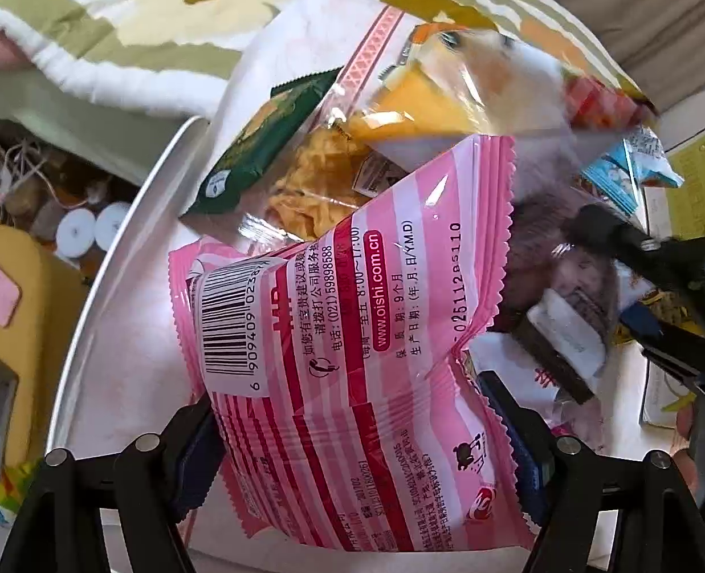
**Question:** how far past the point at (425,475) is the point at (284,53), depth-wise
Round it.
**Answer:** 4 inches.

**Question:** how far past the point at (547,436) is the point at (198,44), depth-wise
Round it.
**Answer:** 10 inches.

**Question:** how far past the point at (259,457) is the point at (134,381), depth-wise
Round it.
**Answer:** 2 inches.

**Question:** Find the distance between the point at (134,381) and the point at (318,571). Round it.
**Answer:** 5 inches.

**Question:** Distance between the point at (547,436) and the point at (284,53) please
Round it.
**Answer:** 9 inches.

